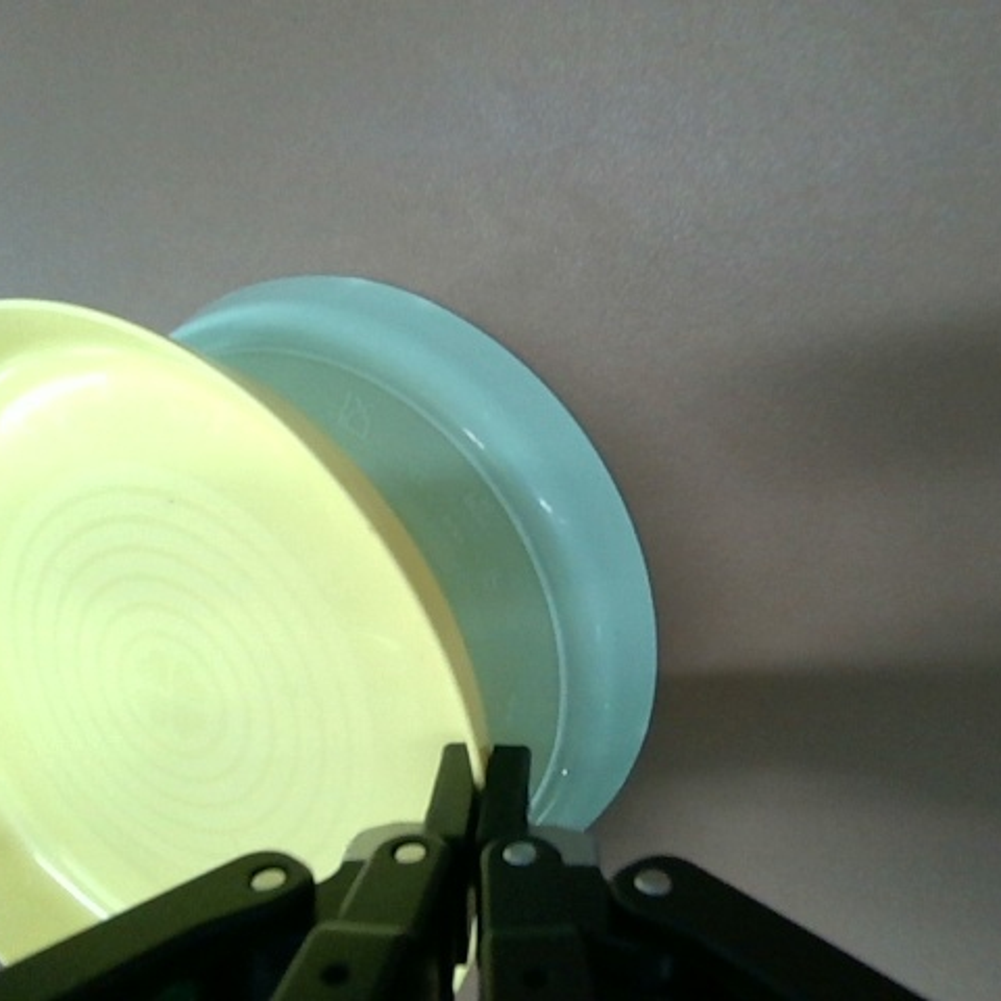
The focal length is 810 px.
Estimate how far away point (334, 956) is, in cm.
9.0
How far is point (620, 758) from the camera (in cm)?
20.6
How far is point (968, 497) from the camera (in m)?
0.16
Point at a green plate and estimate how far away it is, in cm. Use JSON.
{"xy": [541, 566], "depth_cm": 19.6}
